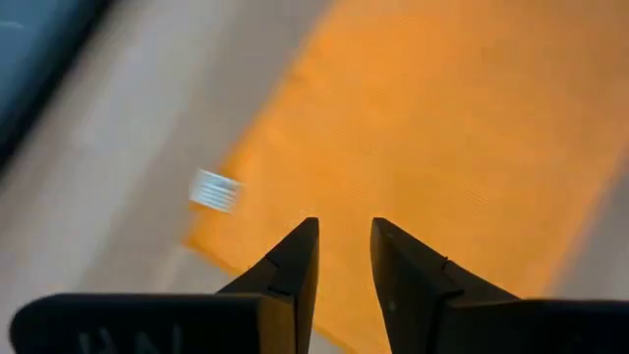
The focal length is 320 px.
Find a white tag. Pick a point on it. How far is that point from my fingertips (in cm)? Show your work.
Where the fingertips would meet: pixel (346, 235), depth ~ 11.0 cm
White tag: pixel (213, 190), depth ~ 20.9 cm
Ahead = object depth - fingertip depth = 20.9 - 11.0 = 9.9 cm
Right of the fingertips ~ -7.8 cm
Down from the fingertips ~ -1.2 cm
Distance = sqrt(ahead**2 + right**2 + down**2) = sqrt(9.9**2 + (-7.8)**2 + (-1.2)**2) = 12.7 cm
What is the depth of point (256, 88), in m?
0.221
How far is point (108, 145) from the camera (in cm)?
22.7
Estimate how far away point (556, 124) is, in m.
0.188
